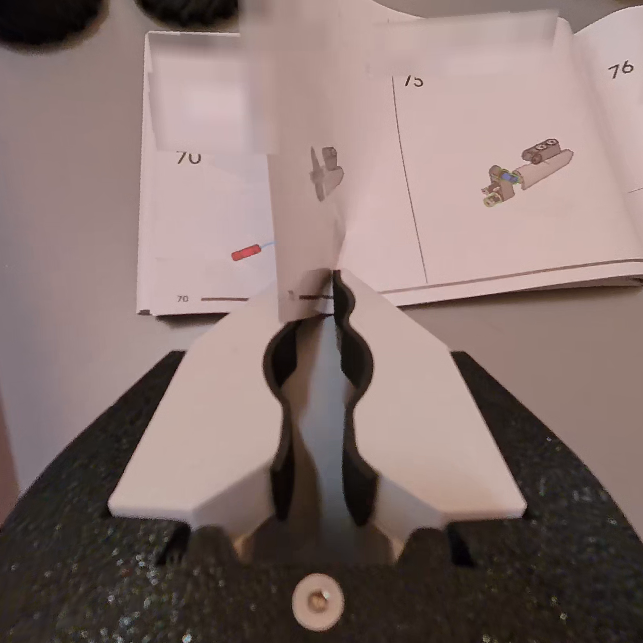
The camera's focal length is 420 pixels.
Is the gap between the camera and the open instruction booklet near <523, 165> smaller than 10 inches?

yes

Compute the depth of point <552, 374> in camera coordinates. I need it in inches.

approximately 6.1 inches

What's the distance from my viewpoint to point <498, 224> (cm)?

approximately 16.6 centimeters

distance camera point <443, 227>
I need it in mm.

approximately 164 millimeters

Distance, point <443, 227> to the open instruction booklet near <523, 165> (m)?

approximately 0.046 meters

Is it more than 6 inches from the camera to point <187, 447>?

no

